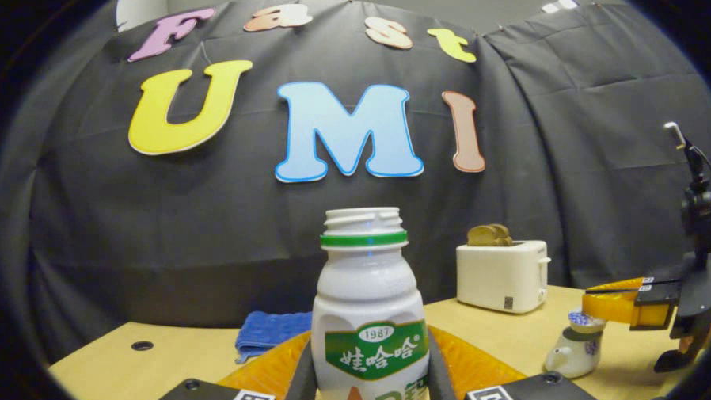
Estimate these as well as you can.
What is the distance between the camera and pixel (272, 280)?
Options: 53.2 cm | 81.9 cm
53.2 cm
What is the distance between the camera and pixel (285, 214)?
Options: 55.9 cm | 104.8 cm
55.9 cm
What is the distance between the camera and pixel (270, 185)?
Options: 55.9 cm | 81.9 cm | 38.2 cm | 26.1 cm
55.9 cm
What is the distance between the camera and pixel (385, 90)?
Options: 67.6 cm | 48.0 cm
67.6 cm
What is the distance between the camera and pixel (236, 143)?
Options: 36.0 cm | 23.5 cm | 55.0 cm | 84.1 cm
55.0 cm
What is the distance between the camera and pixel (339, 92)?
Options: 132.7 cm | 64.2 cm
64.2 cm
